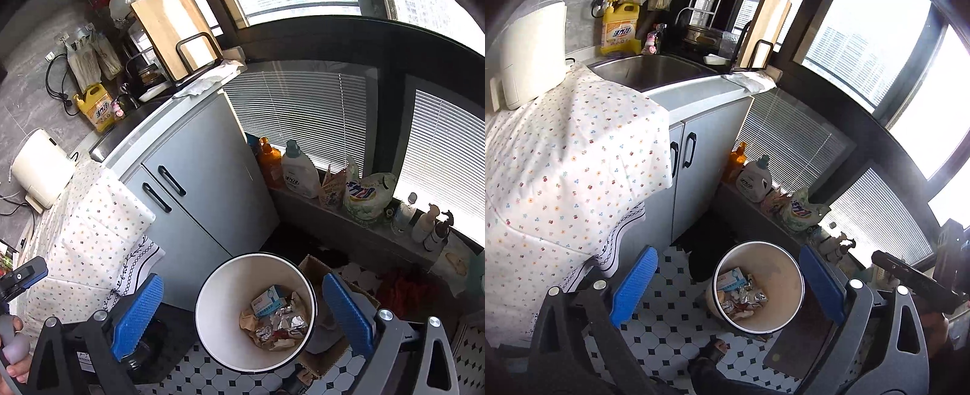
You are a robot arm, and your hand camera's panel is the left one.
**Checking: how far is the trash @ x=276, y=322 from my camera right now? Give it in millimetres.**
Depth: 461 mm.

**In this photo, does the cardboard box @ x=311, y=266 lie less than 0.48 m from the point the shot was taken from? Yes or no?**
No

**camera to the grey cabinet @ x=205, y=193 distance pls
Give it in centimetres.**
Approximately 65.8 cm.

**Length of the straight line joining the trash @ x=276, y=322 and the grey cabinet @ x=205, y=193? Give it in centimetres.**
Looks like 44.9 cm.

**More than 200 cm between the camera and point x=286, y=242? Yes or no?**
No

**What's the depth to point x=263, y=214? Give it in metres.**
That's 0.969 m.

